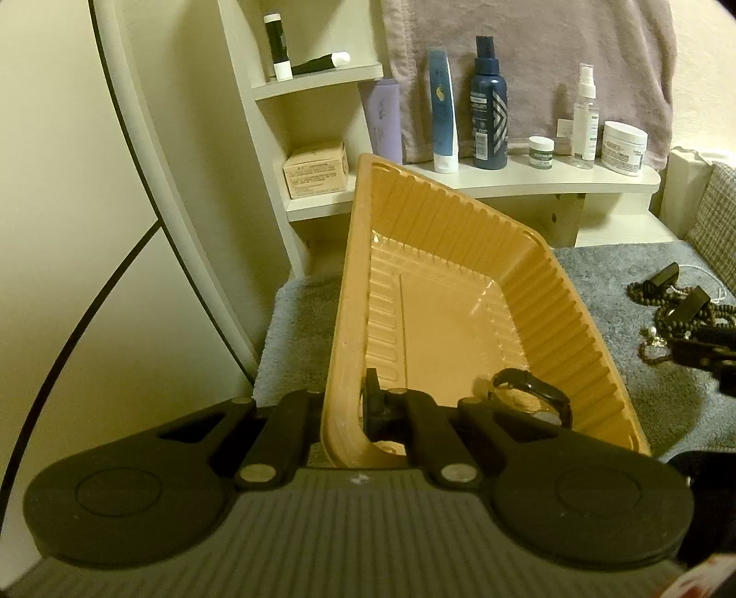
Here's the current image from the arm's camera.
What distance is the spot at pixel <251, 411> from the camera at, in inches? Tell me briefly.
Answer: The z-distance from the camera to the spot at pixel <251, 411> is 3.4 inches.
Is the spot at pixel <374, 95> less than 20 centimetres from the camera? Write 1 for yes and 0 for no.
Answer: 0
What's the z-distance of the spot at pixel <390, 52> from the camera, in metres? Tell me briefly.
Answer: The camera sees the spot at pixel <390, 52> at a depth of 0.297 metres.
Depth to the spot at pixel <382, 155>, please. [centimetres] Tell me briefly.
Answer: The range from the camera to the spot at pixel <382, 155> is 33.0 centimetres.
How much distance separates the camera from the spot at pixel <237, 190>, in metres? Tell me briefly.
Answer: From the lens, the spot at pixel <237, 190> is about 0.416 metres away.
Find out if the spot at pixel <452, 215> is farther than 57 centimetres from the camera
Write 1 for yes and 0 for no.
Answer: 0
